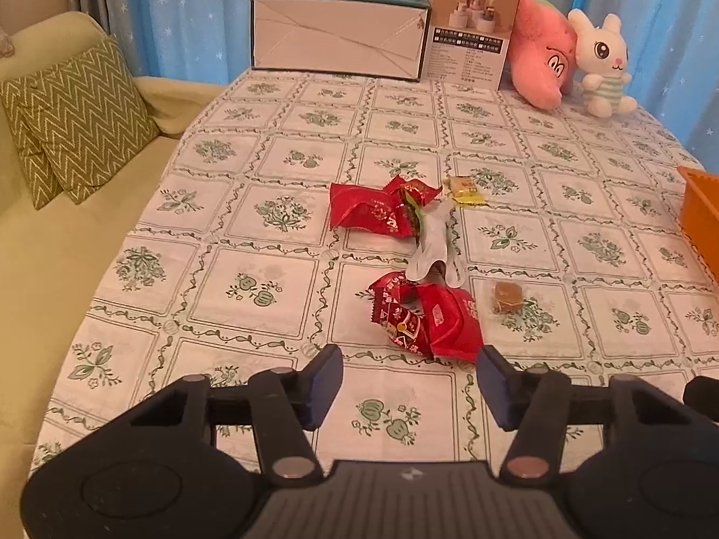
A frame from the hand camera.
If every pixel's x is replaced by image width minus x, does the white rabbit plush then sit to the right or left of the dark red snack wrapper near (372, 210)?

left

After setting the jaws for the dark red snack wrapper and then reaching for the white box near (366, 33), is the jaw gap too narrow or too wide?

too narrow

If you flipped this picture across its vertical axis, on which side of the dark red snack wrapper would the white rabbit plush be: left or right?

left

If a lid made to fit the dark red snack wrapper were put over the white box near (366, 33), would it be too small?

yes

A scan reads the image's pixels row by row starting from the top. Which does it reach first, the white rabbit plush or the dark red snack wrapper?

the white rabbit plush

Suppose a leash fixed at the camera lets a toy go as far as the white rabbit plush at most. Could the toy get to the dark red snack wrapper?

yes

